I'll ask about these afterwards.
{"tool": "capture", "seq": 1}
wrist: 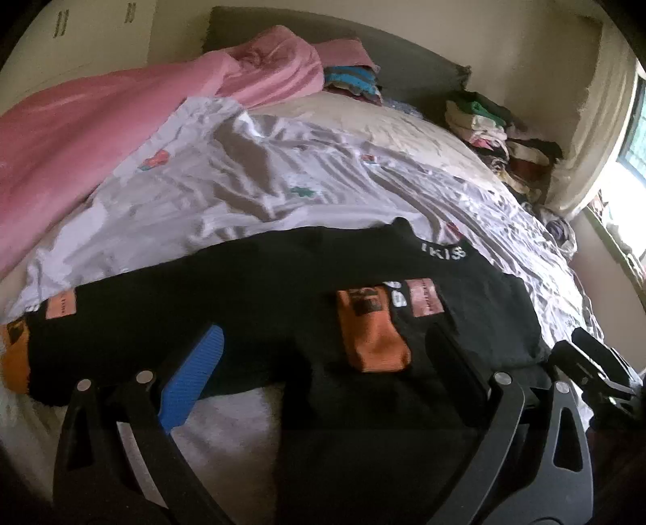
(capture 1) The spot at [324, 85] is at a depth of fifty inches.
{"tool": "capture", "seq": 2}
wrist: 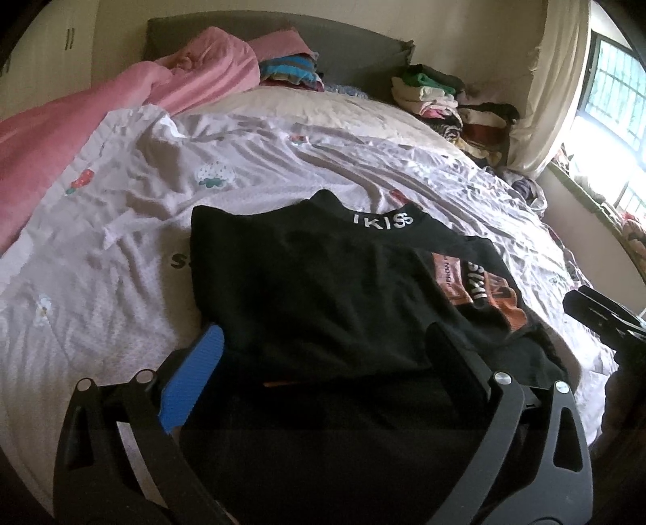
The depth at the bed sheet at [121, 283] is seven inches.
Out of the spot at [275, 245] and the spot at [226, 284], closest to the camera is the spot at [226, 284].
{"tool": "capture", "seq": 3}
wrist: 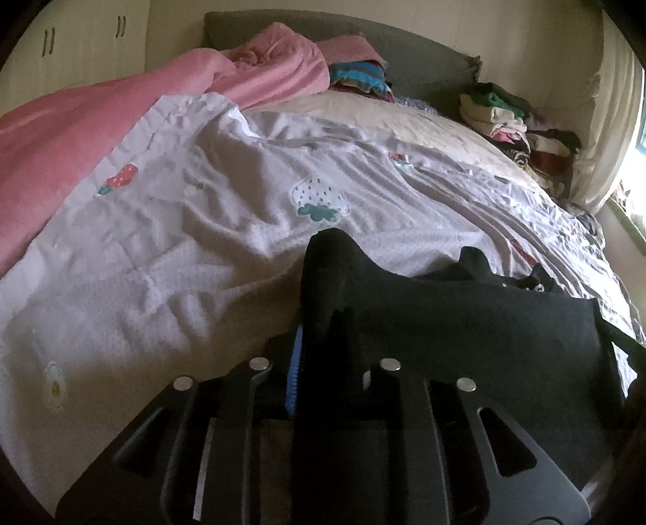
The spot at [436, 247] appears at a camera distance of nine inches.
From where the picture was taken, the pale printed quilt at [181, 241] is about seven inches away.
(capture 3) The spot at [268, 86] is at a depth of twenty-five inches.
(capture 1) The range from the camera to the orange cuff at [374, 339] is eight inches.
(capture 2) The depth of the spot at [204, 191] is eleven inches.
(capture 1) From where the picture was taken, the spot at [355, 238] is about twelve inches away.
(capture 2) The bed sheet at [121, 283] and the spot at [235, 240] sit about five inches from each other.
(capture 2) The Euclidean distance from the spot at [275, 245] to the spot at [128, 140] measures eighteen inches.
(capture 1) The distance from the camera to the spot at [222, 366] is seven inches.
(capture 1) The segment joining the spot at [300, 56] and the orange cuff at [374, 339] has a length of fifty inches.
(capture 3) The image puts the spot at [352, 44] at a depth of forty-five inches.
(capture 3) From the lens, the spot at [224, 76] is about twenty-two inches away.
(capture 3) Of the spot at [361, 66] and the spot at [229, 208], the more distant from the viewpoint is the spot at [361, 66].
